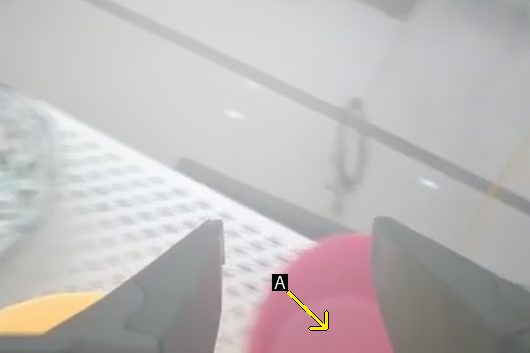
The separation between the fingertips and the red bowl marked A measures 15 centimeters.
